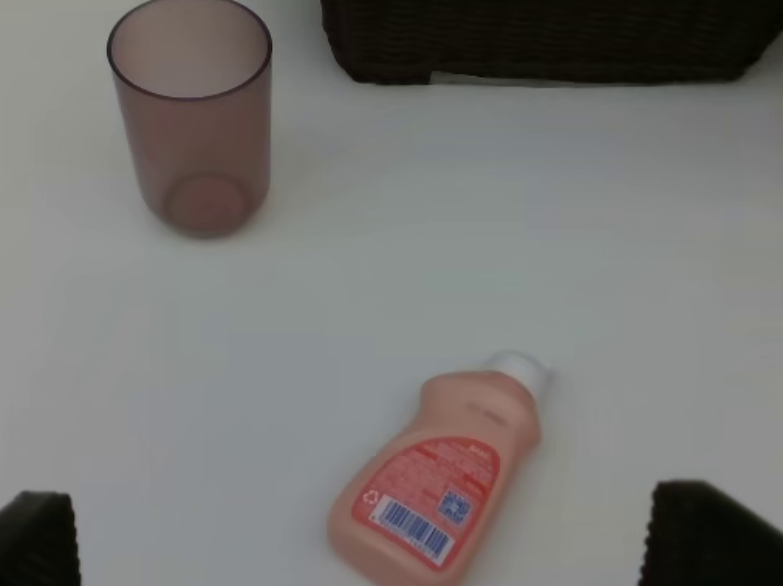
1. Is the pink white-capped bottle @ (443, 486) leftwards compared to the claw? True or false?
false
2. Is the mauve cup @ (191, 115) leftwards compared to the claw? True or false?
true
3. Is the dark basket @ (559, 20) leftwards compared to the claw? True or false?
false
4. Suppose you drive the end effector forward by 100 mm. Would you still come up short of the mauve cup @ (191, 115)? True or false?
true
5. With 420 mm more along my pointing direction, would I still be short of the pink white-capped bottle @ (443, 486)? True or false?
false
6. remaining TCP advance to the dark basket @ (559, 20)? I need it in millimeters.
401
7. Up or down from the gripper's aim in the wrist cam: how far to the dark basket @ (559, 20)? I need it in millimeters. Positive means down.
-12
